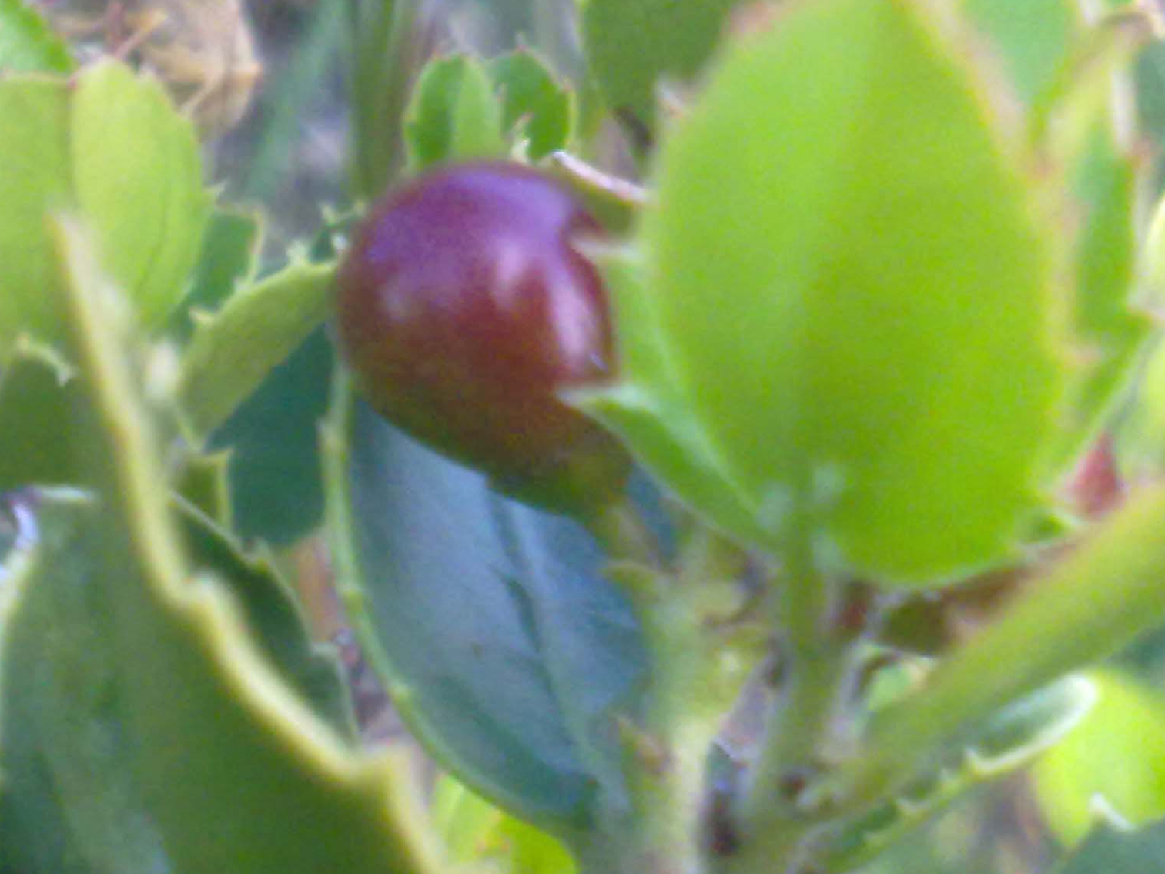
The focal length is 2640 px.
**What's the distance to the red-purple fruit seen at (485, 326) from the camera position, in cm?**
5.3 centimetres

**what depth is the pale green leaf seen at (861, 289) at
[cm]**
4.5 centimetres

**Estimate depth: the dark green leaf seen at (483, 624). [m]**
0.061 metres

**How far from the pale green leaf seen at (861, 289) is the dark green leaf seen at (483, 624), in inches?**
0.8 inches

